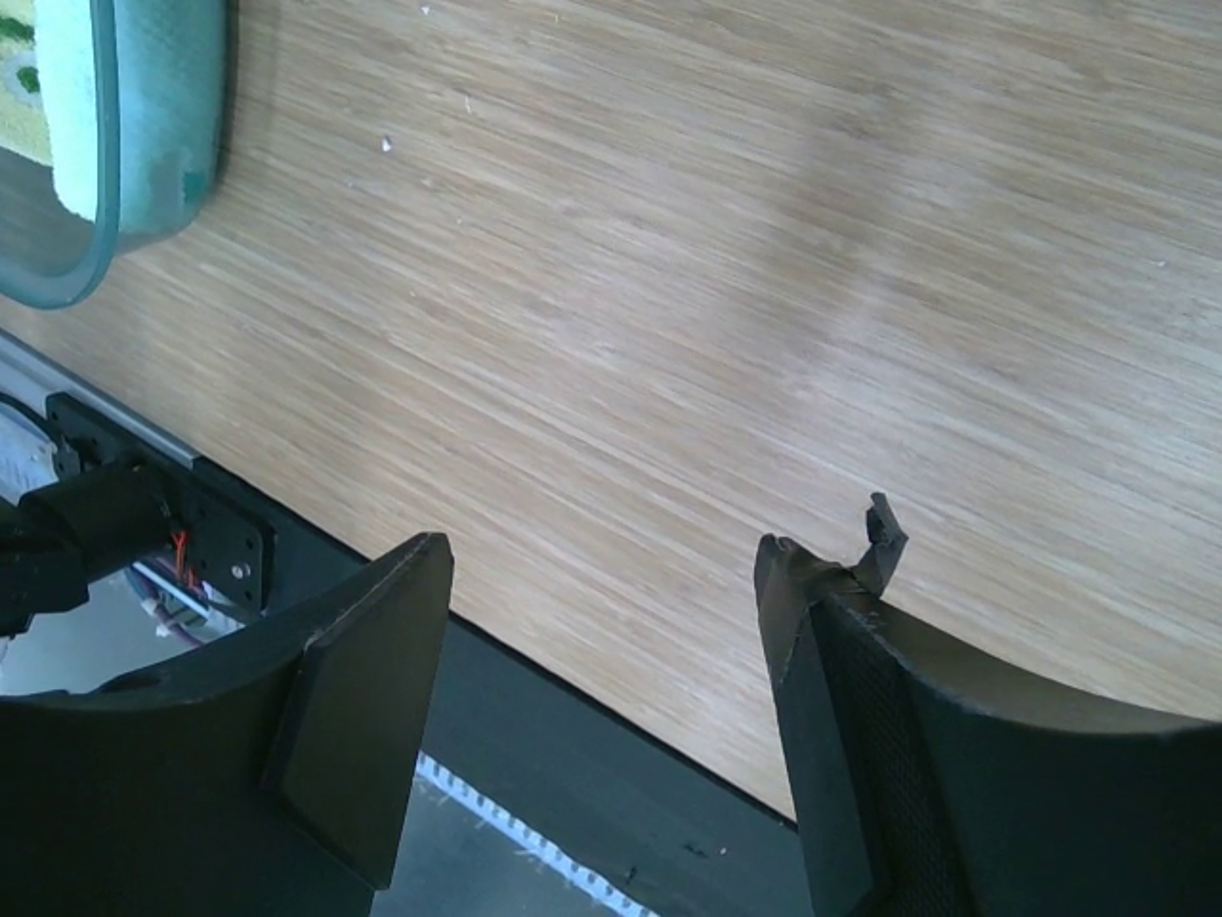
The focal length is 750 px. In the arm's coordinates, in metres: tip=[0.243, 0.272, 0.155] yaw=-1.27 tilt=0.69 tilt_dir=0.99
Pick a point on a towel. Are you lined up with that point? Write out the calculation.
Towel: pixel (167, 39)
Where the gripper would land if lowered vertically: (789, 385)
Error right in the picture ~ -0.242 m
Error up in the picture ~ 0.118 m
Picture right, in the arm's axes = (cos(yaw), sin(yaw)) = (cos(-1.27), sin(-1.27)) = (0.296, -0.955)
Picture up, in the arm's axes = (-sin(yaw), cos(yaw)) = (0.955, 0.296)
Move = error right * picture right + error up * picture up = -0.242 * (0.296, -0.955) + 0.118 * (0.955, 0.296) = (0.041, 0.266) m
Target = tip + move = (0.243, 0.272) + (0.041, 0.266) = (0.284, 0.538) m
Length of the move = sqrt(0.041**2 + 0.266**2) = 0.269 m
Lined up (within 0.02 m)? 0.269 >= 0.02, so no
